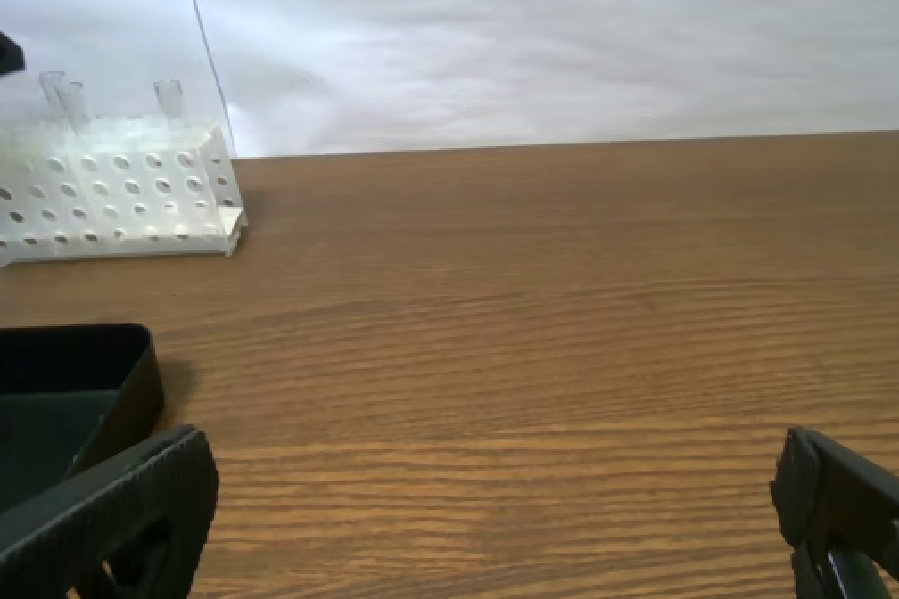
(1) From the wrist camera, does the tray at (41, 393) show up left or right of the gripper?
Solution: To reach the tray, the hand has to go left.
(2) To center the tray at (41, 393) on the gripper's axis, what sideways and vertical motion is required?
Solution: In the end effector's frame, pointing the fingers straight at the tray at (41, 393) calls for a shift of 260 mm left and 136 mm down.
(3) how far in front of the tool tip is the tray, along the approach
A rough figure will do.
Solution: The fingertips would come level with the tray after a forward move of 182 mm.
